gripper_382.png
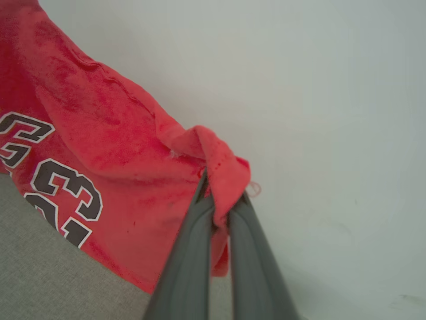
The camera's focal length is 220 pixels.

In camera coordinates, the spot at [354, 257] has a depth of 360 mm.
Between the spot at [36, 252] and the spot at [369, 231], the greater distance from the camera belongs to the spot at [369, 231].
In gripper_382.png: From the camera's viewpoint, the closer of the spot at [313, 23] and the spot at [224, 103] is the spot at [313, 23].
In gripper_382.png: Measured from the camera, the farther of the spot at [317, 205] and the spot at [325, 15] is the spot at [317, 205].
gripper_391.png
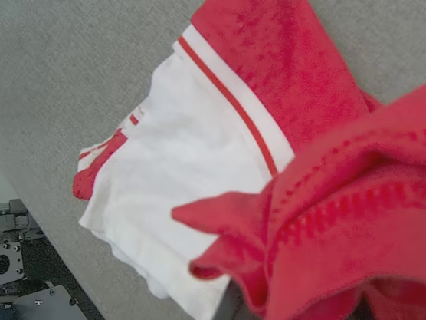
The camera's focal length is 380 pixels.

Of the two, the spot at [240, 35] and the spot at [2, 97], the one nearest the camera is the spot at [240, 35].
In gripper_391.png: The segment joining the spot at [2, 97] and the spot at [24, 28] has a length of 53 mm.
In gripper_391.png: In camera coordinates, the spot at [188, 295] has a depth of 195 mm.
